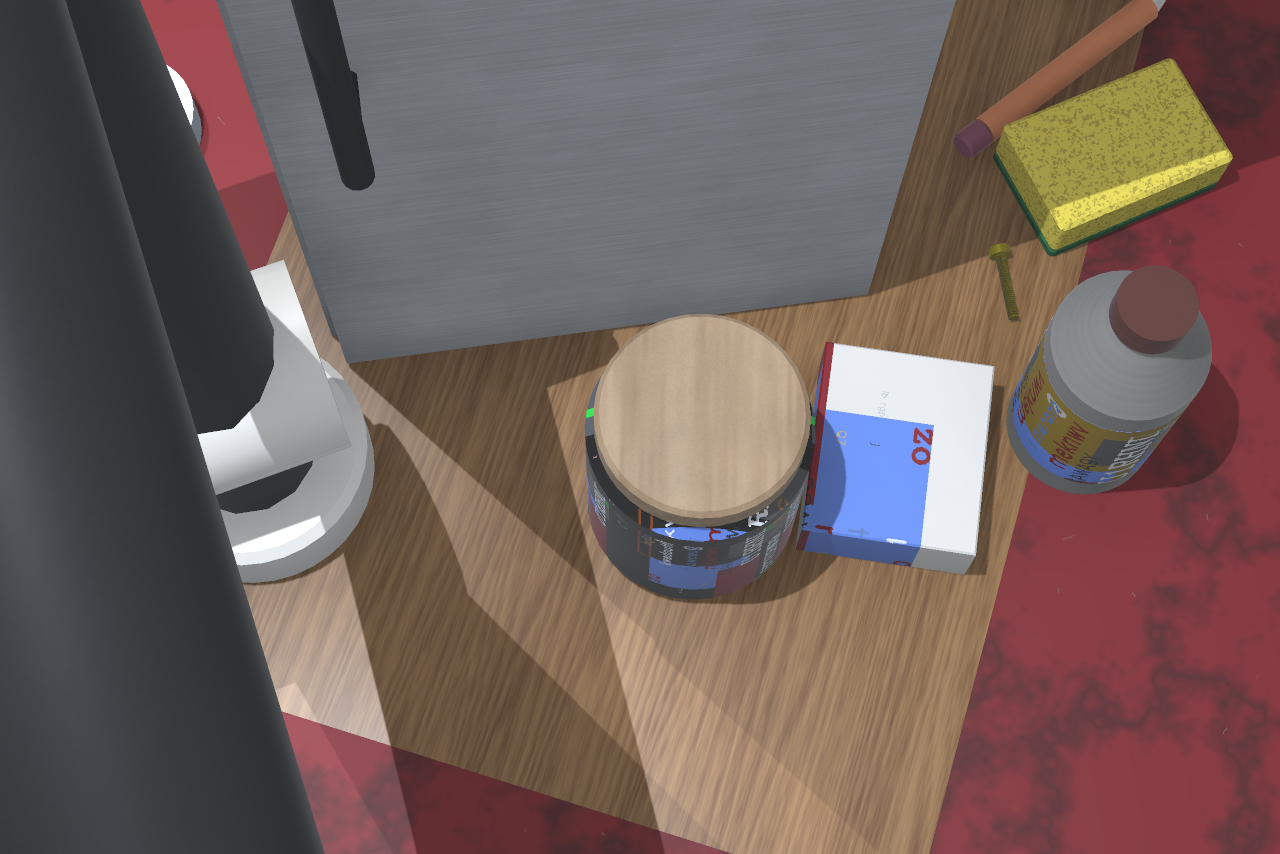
- Let me know the depth of the sponge seen at [1111, 156]. Tell me briefly.
- Roughly 88.0 centimetres.
- Judging from the image, how far is the sponge seen at [1111, 156] from the bottle seen at [1109, 379]? Tell me briefly.
- About 15.4 centimetres, straight-line.
- Please report the distance between the lens and the spot at [629, 273]. Tell me briefly.
- 82.6 centimetres.
- Between the jar seen at [697, 455] and the box seen at [897, 458], what's the distance? Tell me briefly.
- Straight line: 12.0 centimetres.
